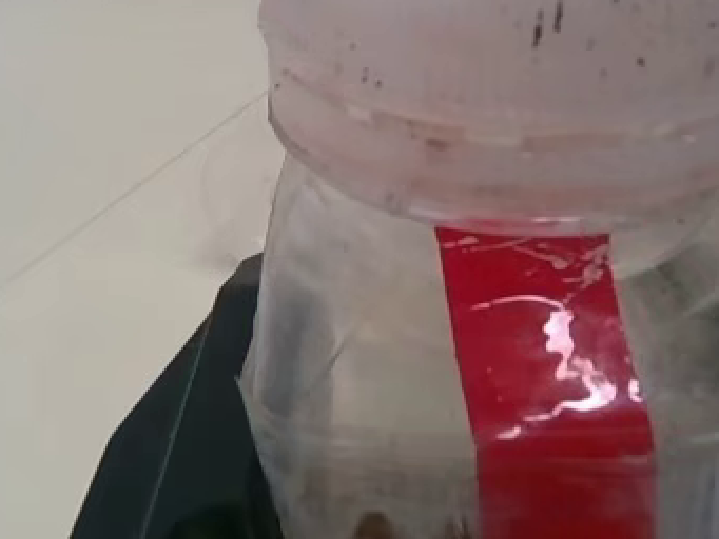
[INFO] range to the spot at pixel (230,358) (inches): 2.8
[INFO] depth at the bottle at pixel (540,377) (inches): 2.3
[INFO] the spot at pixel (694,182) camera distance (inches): 2.3
